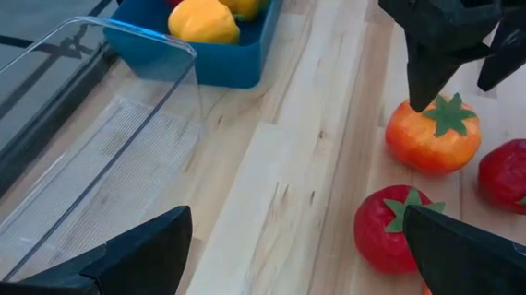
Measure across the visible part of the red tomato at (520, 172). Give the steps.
Real size ≈ 6.2 cm
Opposite edges: (520, 139), (520, 213)
Apparent size = 213 − 139 = 74 px
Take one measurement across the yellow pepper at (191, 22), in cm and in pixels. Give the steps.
Real size ≈ 7.7 cm
Opposite edges: (168, 22), (234, 22)
Apparent size = 234 − 168 = 66 px
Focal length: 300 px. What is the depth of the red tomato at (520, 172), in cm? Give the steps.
Depth = focal length × real size / apparent size = 300 × 6.2 / 74 = 25.1 cm
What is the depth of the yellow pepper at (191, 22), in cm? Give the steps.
Depth = focal length × real size / apparent size = 300 × 7.7 / 66 = 35.0 cm
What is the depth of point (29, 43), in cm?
180.6
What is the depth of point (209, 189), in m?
0.30
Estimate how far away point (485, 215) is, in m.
0.28
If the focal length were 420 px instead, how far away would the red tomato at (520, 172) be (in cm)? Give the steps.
Depth = focal length × real size / apparent size = 420 × 6.2 / 74 = 35.2 cm
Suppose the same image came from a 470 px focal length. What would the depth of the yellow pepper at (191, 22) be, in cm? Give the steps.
Depth = focal length × real size / apparent size = 470 × 7.7 / 66 = 54.8 cm
